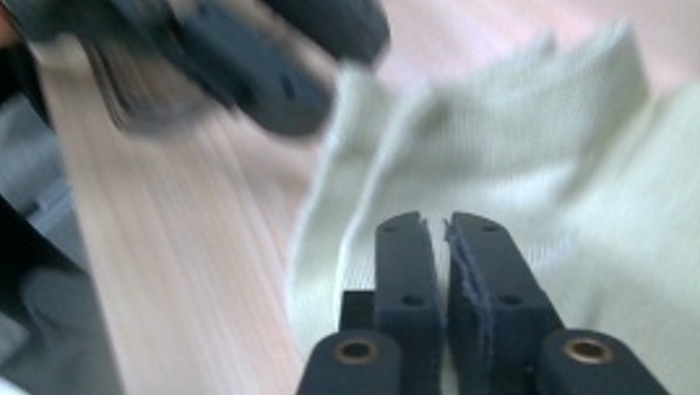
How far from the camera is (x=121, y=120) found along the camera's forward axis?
21.6 centimetres

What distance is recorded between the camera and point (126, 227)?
0.641 feet

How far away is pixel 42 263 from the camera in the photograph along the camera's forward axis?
0.41 meters

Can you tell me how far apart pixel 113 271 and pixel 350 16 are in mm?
112

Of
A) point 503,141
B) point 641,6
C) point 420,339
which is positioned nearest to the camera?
point 420,339

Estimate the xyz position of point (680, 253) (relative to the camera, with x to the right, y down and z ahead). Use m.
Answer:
(0.053, 0.009, 0.086)

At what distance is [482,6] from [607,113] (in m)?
0.09

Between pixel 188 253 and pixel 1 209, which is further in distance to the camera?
pixel 1 209

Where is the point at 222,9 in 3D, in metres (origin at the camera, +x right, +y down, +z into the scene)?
(-0.029, -0.043, 0.133)

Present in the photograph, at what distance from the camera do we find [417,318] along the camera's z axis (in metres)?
0.07

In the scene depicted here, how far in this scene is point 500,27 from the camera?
6.73 inches

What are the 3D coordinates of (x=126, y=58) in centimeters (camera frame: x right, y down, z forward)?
(-9.1, -5.7, 24.0)

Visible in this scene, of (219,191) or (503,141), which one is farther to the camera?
(219,191)

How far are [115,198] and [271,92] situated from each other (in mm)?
102

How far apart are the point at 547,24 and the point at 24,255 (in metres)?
0.38

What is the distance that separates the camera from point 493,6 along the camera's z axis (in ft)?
0.58

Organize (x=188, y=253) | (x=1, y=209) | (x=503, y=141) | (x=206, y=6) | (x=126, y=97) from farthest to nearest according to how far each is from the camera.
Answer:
(x=1, y=209), (x=126, y=97), (x=188, y=253), (x=206, y=6), (x=503, y=141)

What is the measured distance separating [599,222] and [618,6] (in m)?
0.09

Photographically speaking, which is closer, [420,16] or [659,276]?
[659,276]

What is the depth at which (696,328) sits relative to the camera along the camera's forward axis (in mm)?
82

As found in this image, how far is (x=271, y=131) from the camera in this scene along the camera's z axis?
0.473 ft

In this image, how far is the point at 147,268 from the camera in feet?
0.60

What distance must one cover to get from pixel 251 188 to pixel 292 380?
6.5 centimetres
